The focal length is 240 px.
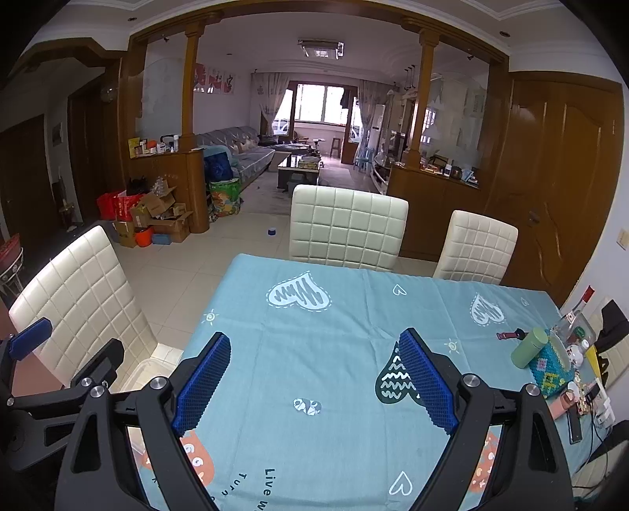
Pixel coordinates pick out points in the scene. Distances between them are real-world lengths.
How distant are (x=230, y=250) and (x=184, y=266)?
1.509 ft

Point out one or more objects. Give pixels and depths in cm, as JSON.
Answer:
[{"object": "table", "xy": [315, 354], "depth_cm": 48.6}]

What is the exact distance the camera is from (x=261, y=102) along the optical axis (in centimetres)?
477.2

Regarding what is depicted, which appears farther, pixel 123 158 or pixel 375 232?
pixel 123 158

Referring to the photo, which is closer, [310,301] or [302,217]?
[310,301]

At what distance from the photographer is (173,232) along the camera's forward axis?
6.784ft

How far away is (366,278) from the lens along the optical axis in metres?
0.718

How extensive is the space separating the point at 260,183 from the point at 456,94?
3.175 m

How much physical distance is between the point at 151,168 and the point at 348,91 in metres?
4.928

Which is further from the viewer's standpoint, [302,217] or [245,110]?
[245,110]

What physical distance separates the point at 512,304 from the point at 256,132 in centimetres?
602.4

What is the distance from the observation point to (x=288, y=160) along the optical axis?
3483 mm

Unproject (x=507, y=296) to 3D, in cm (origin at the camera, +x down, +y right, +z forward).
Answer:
(11.1, 73.6, 70.2)

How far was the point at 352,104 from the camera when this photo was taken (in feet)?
15.948

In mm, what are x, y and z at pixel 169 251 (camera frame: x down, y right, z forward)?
(-149, -1385, 2011)

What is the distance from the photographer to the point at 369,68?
3776 mm

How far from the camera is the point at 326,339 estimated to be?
20.49 inches

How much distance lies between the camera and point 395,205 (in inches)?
29.95
